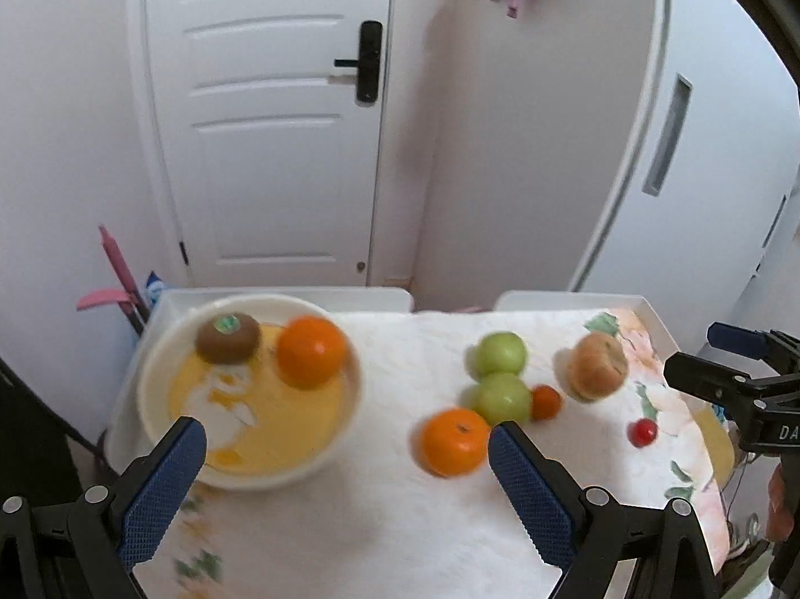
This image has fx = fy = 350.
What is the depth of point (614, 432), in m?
0.273
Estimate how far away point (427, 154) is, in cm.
104.5
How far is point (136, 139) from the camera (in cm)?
86.0
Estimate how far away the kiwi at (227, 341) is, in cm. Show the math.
Physical span ~ 4.6 cm
Endpoints: (227, 314), (227, 364)
Apparent span = 364 - 314 = 50 px
Depth = focal length * physical span / apparent span = 350 * 4.6 / 50 = 32.2 cm
